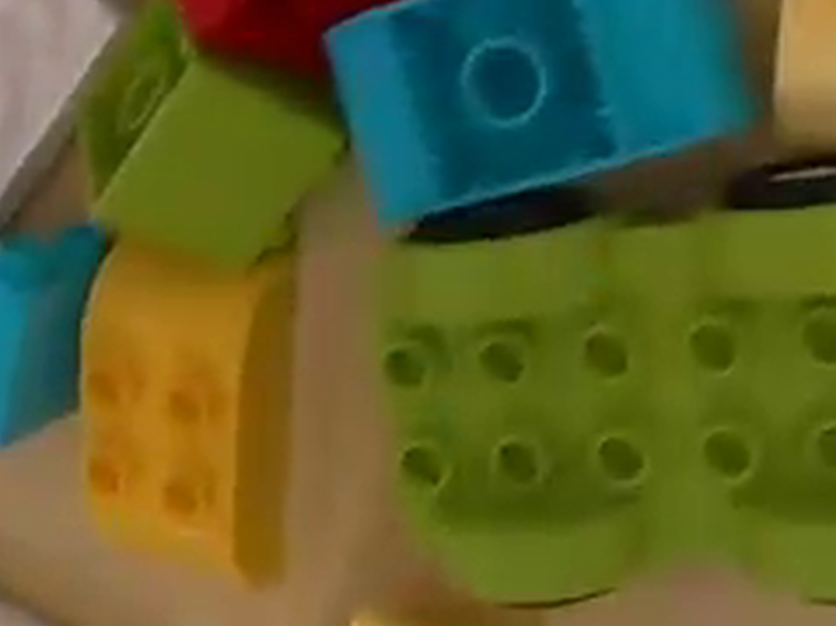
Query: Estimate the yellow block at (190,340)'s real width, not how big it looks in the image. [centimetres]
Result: 4 centimetres
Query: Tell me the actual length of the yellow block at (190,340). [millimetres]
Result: 51 millimetres
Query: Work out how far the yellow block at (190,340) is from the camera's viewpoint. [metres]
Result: 0.23 metres
